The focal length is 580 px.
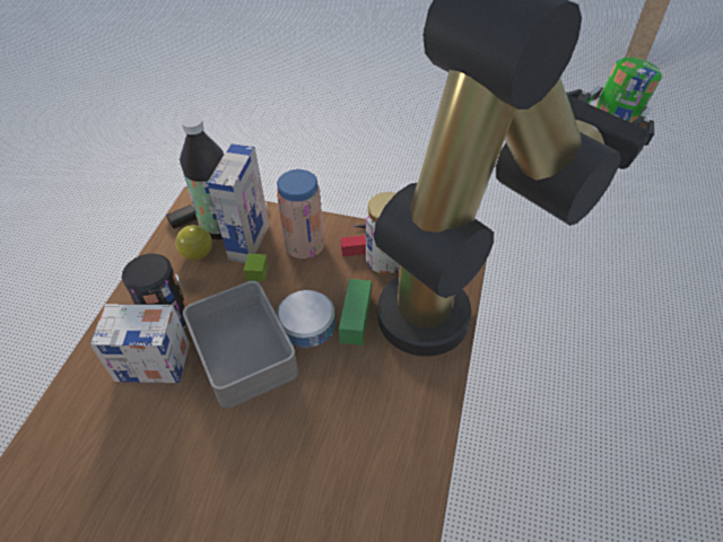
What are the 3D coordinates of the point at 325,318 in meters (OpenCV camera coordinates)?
(-0.051, 0.069, 0.832)

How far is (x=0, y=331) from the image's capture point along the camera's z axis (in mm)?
1658

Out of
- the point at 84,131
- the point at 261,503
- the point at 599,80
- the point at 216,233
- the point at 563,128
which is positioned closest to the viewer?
the point at 563,128

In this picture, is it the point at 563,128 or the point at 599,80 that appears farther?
the point at 599,80

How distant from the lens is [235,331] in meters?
0.86

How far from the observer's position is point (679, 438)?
143.6 cm

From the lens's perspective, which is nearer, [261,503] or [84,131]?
[261,503]

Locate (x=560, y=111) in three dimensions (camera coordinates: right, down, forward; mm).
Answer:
(217, -174, 628)

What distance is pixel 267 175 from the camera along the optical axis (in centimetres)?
208.7

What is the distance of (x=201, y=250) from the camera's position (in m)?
0.92

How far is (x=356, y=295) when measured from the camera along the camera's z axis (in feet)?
2.80

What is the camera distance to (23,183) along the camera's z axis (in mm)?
2070

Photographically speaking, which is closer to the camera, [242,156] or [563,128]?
[563,128]

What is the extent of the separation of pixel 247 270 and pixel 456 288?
0.34m

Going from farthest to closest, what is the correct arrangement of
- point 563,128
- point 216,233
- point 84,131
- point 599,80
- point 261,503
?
point 599,80, point 84,131, point 216,233, point 261,503, point 563,128

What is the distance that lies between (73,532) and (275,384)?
29.0cm

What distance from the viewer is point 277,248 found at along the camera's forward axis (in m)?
0.97

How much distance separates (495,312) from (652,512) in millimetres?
630

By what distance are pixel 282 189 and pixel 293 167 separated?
1.30 m

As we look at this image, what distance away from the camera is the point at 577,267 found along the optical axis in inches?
70.77

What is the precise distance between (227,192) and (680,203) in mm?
1727

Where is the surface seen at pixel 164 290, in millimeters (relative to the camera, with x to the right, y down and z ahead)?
(-267, 27, 781)

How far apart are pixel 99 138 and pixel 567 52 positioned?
2.08 metres
